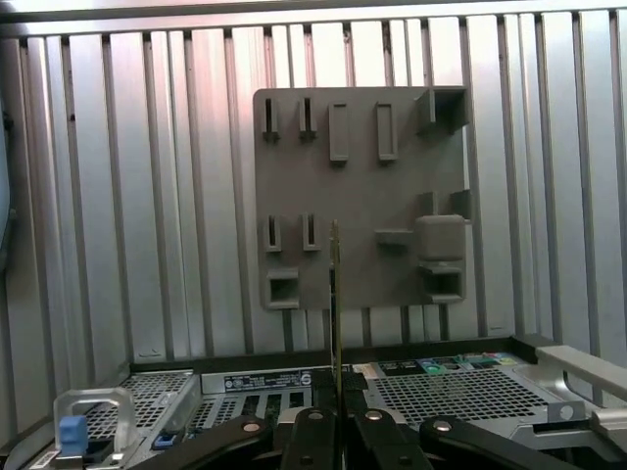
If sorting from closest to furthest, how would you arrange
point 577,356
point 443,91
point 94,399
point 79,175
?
point 94,399 → point 577,356 → point 443,91 → point 79,175

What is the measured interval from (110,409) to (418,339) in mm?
282

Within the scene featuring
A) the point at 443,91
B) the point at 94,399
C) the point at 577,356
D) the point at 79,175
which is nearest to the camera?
the point at 94,399

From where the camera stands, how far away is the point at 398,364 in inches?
14.29

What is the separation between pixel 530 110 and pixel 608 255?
17.1 centimetres

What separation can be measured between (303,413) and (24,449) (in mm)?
215

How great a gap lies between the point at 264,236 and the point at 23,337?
0.26 m

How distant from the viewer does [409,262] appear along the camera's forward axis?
385 millimetres

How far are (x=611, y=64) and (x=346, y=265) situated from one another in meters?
0.35

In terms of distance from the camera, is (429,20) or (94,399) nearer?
(94,399)

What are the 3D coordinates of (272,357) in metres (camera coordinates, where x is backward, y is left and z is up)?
(-0.371, 0.037, -0.112)

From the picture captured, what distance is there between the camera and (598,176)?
397 millimetres

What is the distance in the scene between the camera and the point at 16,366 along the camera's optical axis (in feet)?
1.24

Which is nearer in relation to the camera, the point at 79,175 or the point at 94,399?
the point at 94,399

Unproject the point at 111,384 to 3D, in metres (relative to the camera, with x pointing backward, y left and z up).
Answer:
(-0.340, 0.178, -0.127)

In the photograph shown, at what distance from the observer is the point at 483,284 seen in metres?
0.40

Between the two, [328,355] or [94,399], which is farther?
[328,355]

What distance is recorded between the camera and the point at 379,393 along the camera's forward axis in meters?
0.30

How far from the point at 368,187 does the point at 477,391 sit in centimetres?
20.2

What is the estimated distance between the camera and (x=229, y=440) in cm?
9.7

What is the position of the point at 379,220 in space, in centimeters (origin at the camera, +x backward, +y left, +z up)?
(-38.3, -6.7, 2.0)

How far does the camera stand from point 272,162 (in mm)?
378

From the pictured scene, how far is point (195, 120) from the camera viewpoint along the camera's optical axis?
1.261 ft
